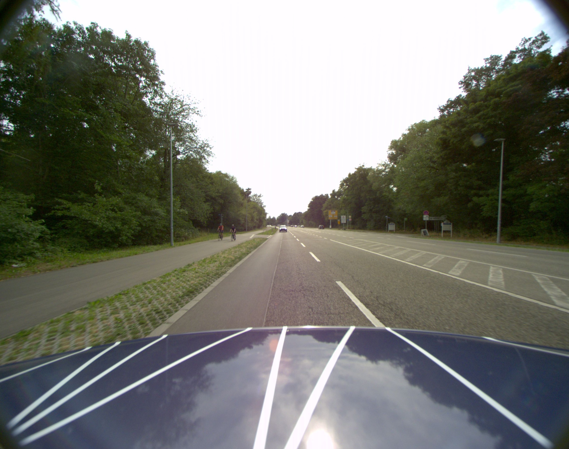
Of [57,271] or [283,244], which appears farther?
[283,244]

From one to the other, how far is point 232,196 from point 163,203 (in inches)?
923

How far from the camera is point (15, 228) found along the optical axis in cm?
637

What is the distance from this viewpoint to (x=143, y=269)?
7718 millimetres

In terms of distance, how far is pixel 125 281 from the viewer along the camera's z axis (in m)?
6.10

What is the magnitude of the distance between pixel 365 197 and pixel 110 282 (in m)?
49.4

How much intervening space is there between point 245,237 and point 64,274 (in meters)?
20.5

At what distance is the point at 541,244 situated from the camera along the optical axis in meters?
15.3

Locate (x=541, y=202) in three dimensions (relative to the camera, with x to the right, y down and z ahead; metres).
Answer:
(18.39, -1.76, 14.39)

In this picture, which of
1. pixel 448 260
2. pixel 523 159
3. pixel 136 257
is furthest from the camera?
pixel 523 159

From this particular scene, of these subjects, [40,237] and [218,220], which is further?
[218,220]

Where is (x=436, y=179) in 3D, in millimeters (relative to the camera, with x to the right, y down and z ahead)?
(17913, -5610, 23702)

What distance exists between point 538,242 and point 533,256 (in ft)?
31.8

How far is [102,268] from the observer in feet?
25.1

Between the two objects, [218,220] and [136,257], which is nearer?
[136,257]

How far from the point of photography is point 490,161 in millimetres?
19521

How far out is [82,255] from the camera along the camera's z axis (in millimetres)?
9437

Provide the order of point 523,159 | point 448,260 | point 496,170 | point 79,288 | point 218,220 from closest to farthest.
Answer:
1. point 79,288
2. point 448,260
3. point 523,159
4. point 496,170
5. point 218,220

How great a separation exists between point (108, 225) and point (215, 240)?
34.0ft

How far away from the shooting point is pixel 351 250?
12.7 metres

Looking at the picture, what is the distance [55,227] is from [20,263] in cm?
623

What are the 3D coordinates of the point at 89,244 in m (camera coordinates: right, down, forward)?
(-10.37, 0.97, 10.54)

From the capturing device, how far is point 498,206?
17326 mm
